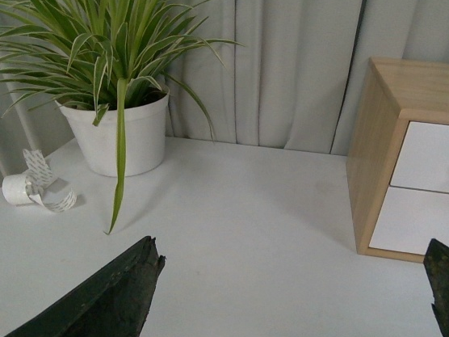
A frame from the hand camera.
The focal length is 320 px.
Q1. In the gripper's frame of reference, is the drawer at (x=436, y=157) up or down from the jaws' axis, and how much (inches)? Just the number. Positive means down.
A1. 2.9

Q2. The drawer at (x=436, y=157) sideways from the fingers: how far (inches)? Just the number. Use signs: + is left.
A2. -7.3

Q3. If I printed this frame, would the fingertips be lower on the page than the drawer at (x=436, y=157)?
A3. yes

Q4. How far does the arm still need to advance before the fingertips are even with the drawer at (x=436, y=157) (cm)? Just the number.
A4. 24.0

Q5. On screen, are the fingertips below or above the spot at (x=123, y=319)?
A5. above

